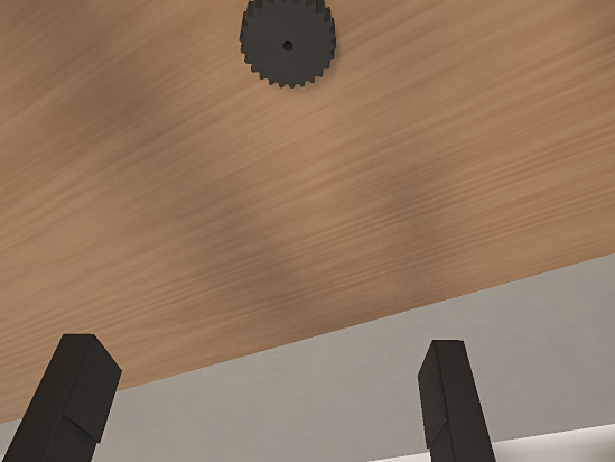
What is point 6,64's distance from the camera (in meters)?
0.262

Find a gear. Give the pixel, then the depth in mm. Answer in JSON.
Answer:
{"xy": [288, 35], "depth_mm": 231}

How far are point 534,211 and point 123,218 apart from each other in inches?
12.80

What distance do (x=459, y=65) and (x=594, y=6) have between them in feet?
0.231

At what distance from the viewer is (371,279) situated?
435 millimetres

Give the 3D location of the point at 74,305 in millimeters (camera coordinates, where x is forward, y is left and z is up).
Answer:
(467, 234, -75)

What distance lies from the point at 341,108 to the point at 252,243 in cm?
15.3

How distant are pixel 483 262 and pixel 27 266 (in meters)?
0.410

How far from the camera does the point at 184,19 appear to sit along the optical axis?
0.242 m

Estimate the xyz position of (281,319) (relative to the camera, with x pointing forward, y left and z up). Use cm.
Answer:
(49.4, 2.8, -9.5)

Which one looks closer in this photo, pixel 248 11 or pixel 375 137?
pixel 248 11

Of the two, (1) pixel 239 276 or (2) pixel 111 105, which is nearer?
(2) pixel 111 105

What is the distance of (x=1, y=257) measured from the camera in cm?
40.3

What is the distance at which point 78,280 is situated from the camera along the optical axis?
0.432 meters

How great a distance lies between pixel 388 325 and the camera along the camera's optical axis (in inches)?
89.05

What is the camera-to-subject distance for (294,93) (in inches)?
10.87

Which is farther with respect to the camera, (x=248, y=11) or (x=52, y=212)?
(x=52, y=212)

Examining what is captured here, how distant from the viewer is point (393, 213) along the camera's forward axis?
1.183 ft
